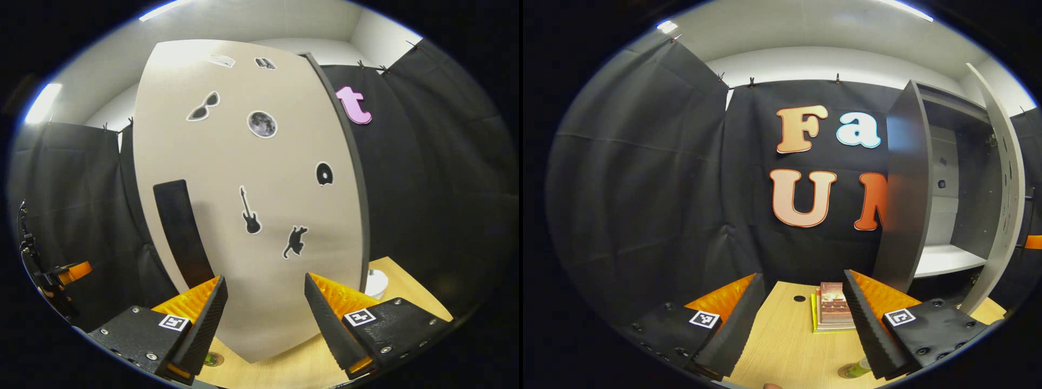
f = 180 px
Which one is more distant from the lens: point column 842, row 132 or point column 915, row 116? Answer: Point column 842, row 132.
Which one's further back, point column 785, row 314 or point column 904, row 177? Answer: Point column 785, row 314.
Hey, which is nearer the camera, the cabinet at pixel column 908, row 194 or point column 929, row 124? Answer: The cabinet at pixel column 908, row 194.
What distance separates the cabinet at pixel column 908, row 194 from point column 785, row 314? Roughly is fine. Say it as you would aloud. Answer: Six hundred sixty-seven millimetres.
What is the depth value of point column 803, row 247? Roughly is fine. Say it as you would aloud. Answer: Eight hundred thirty-two millimetres.
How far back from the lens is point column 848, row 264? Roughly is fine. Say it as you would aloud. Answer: Seven hundred fifty-eight millimetres.
